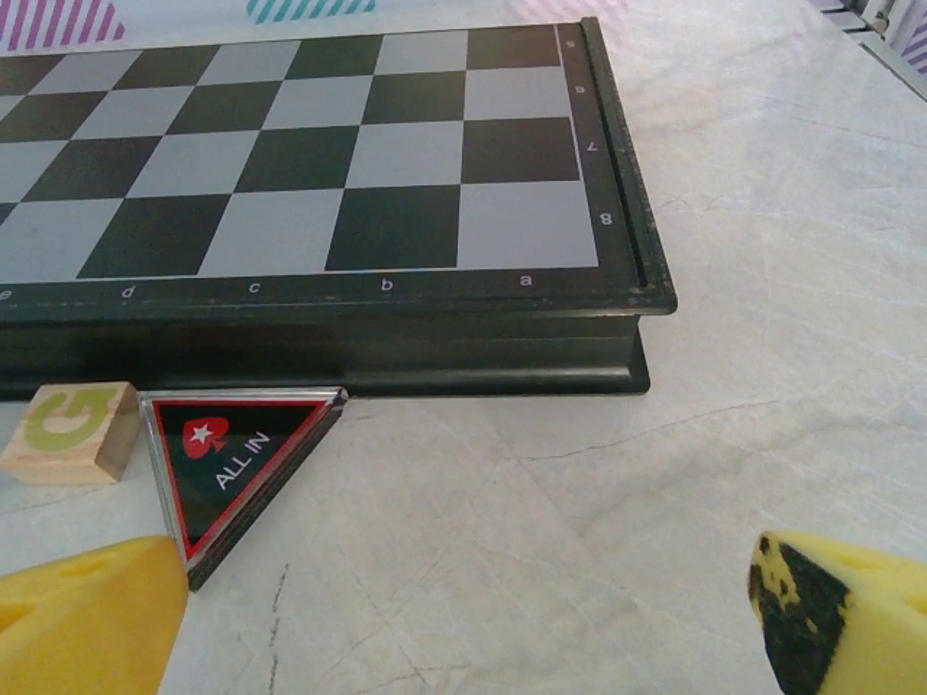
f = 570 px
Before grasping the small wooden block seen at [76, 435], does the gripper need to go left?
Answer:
Yes
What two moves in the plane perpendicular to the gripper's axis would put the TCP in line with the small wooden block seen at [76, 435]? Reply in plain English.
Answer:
The sideways and vertical offset from the gripper's axis to the small wooden block seen at [76, 435] is 117 millimeters left and 26 millimeters down.
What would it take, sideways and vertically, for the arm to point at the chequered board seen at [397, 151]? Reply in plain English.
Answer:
The end effector points straight at the chequered board seen at [397, 151] after shifting 24 millimeters left and 46 millimeters up.
